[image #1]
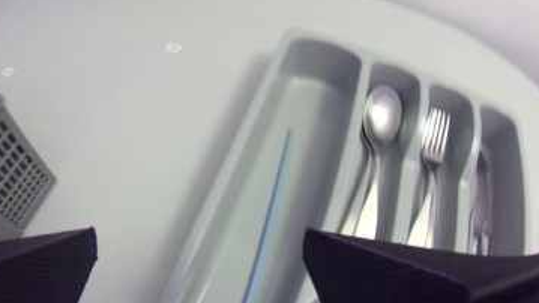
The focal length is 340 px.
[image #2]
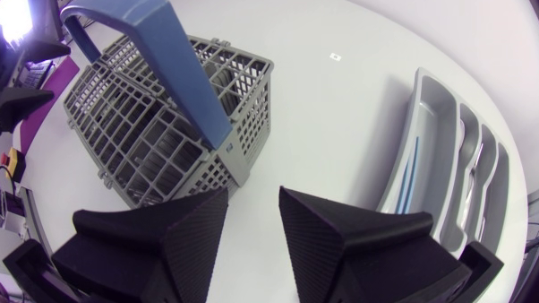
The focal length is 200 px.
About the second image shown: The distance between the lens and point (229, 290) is 18.7 cm.
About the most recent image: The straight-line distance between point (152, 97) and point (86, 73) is 13.5 cm.
